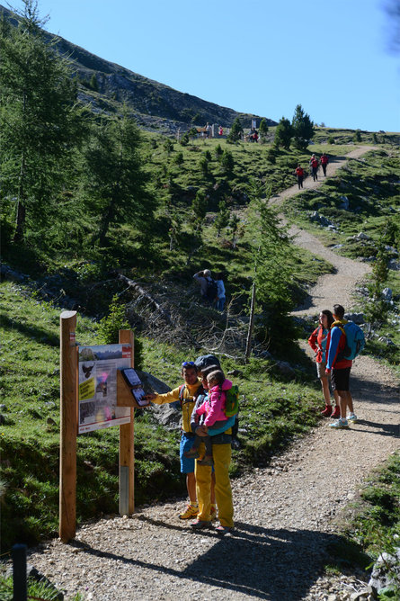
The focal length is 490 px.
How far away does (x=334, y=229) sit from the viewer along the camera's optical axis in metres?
38.9

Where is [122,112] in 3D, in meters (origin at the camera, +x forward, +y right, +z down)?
(23.94, -3.75, -9.14)

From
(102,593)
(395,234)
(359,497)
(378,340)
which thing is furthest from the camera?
(395,234)

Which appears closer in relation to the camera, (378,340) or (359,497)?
(359,497)

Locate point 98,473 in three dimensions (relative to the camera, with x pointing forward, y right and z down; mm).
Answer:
(6613, -1362, 2319)

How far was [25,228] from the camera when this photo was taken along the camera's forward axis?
18.6 metres

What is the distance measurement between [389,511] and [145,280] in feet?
38.5

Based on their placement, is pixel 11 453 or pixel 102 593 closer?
pixel 102 593

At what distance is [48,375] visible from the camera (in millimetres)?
9148

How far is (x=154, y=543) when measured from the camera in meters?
5.38

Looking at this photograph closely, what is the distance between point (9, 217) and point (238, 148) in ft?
155

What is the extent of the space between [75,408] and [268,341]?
10.7 meters

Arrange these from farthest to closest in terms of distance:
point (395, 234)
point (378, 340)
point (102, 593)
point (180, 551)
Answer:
point (395, 234) → point (378, 340) → point (180, 551) → point (102, 593)

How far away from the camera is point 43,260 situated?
57.8 feet

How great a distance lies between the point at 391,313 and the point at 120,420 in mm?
19332

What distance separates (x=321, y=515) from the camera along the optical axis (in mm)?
6305

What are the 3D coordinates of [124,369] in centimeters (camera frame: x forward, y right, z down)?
(589, -90, 82)

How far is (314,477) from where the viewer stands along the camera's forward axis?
7629 mm

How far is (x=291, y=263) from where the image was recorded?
29.5 m

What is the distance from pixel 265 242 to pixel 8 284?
25.4 feet

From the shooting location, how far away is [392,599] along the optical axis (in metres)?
3.72

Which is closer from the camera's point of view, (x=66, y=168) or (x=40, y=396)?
(x=40, y=396)

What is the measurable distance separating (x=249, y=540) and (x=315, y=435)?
4498mm
